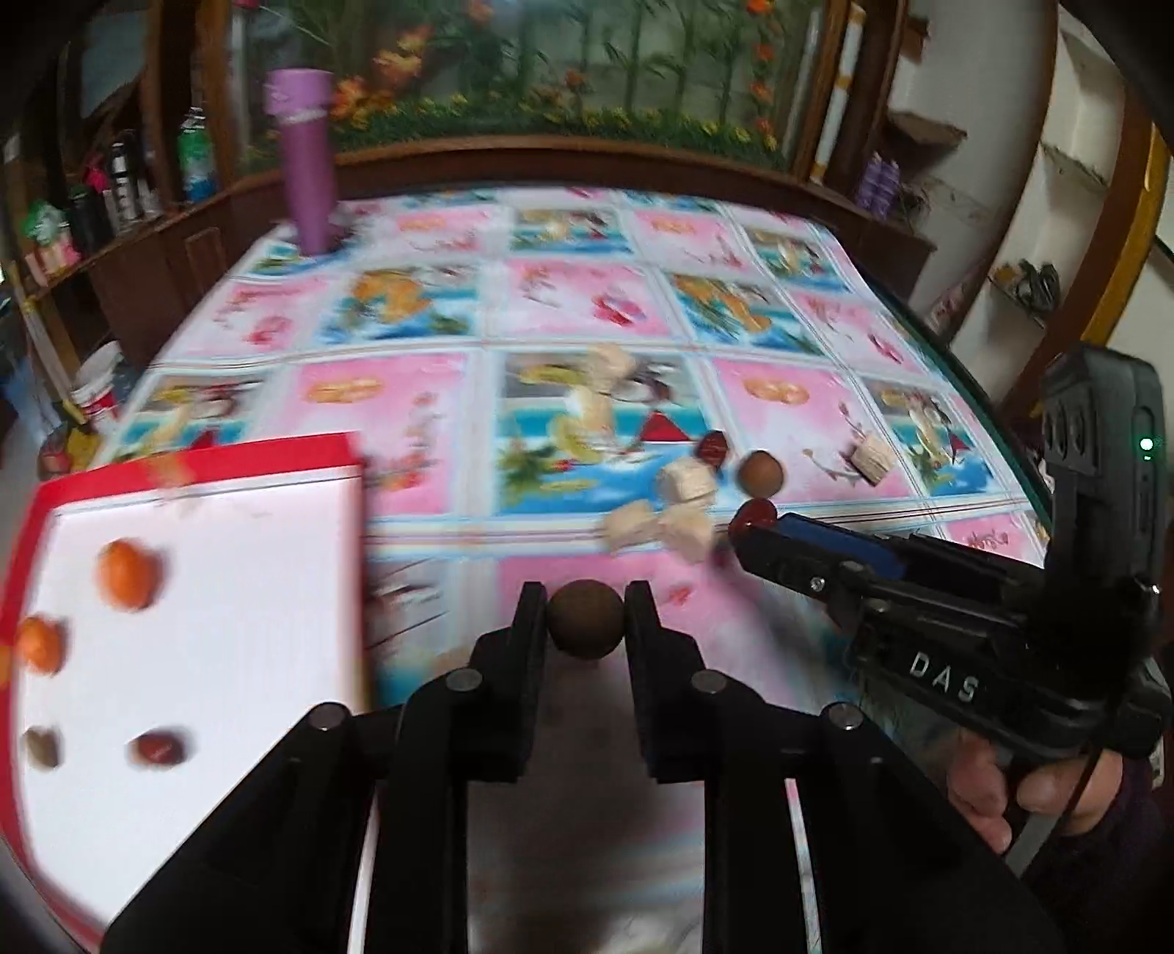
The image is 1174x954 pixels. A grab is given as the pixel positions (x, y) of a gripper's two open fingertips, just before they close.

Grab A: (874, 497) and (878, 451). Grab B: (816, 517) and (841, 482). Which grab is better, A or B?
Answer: A

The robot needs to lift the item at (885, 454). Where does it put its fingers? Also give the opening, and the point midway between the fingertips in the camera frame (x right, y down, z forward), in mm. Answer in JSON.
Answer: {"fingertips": [[834, 437], [900, 495]], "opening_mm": 59, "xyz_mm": [184, -11, 248]}

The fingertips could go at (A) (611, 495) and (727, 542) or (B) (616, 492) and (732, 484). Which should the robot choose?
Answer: B

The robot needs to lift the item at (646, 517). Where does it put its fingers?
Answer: [[567, 547], [731, 496]]

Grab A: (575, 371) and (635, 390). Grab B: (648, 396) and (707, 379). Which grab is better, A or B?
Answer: A

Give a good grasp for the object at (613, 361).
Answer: [[563, 366], [649, 392]]

